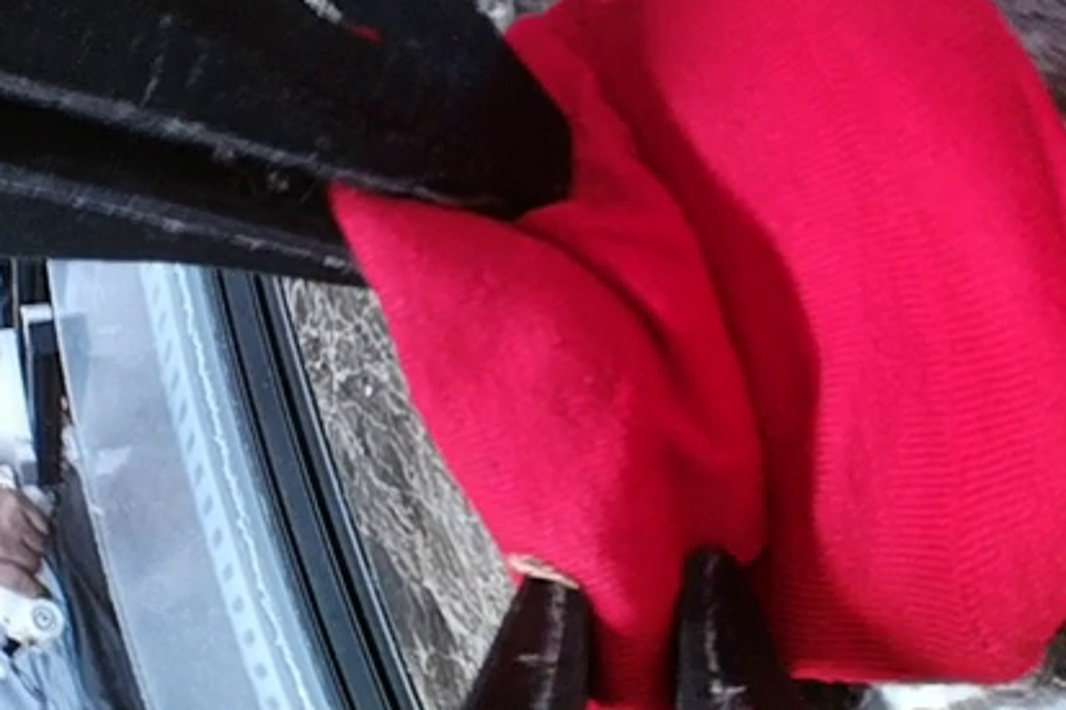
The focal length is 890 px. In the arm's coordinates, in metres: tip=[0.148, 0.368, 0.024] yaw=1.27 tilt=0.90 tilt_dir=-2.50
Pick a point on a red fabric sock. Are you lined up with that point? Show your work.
Red fabric sock: at (822, 326)
Spot straight below the gripper: (633, 603)
Error right in the image ≈ 0.012 m
Error up in the image ≈ 0.028 m
Image right, in the arm's axes = (cos(yaw), sin(yaw)) = (cos(1.27), sin(1.27)) = (0.296, 0.955)
Image up, in the arm's axes = (-sin(yaw), cos(yaw)) = (-0.955, 0.296)
Move = error right × image right + error up × image up = 0.012 × (0.296, 0.955) + 0.028 × (-0.955, 0.296) = (-0.023, 0.020) m
Goal = tip + move = (0.148, 0.368) + (-0.023, 0.020) = (0.125, 0.388) m
Distance to move = √((-0.023)² + 0.020²) = 0.030 m
Lined up (within 0.02 m)? 0.030 ≥ 0.02, so no
